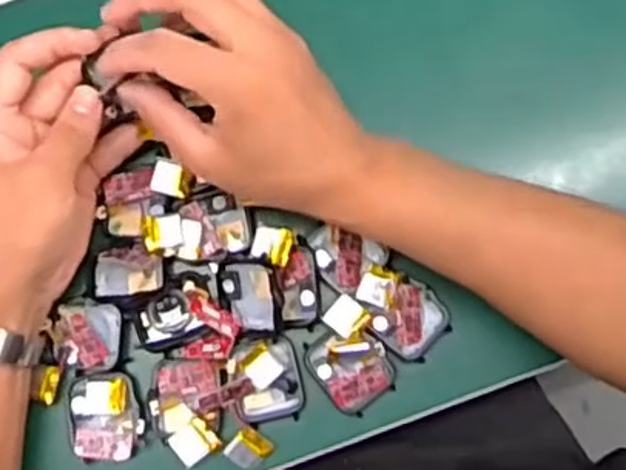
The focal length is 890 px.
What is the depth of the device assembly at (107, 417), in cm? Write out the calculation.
Endpoints: (107, 373), (106, 461)
True span ≈ 4.7 cm
Apparent span = √((107 - 106)² + (461 - 373)²) = 88 px
Distance = focal length × true span / apparent span = 890 × 4.7 / 88 = 47.5 cm
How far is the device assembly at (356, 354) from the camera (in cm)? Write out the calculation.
Endpoints: (326, 310), (383, 394)
True span ≈ 5.5 cm
Apparent span = √((383 - 326)² + (394 - 310)²) = 102 px
Distance = focal length × true span / apparent span = 890 × 5.5 / 102 = 48.0 cm
